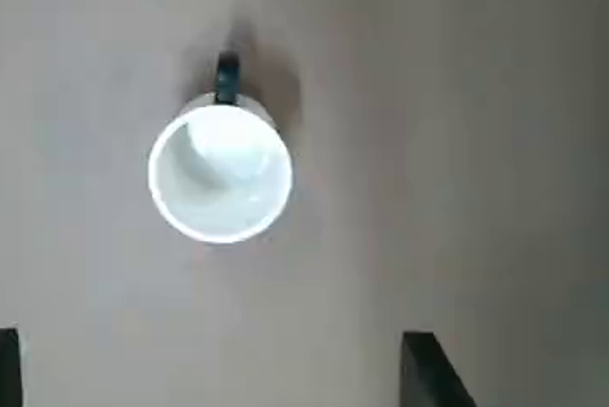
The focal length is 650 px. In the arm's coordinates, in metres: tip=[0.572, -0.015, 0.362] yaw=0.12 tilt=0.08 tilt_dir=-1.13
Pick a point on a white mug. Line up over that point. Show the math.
White mug: pixel (221, 175)
Where the gripper would land: (234, 103)
Error right in the image ~ -0.012 m
Error up in the image ~ -0.058 m
Image right, in the arm's axes = (cos(yaw), sin(yaw)) = (cos(0.12), sin(0.12)) = (0.993, 0.120)
Image up, in the arm's axes = (-sin(yaw), cos(yaw)) = (-0.120, 0.993)
Move = error right * image right + error up * image up = -0.012 * (0.993, 0.120) + (-0.058) * (-0.120, 0.993) = (-0.005, -0.059) m
New position = tip + move = (0.572, -0.015) + (-0.005, -0.059) = (0.567, -0.074) m
Distance to move = sqrt((-0.005)**2 + (-0.059)**2) = 0.059 m
Already lined up (within 0.02 m)? 0.059 >= 0.02, so no
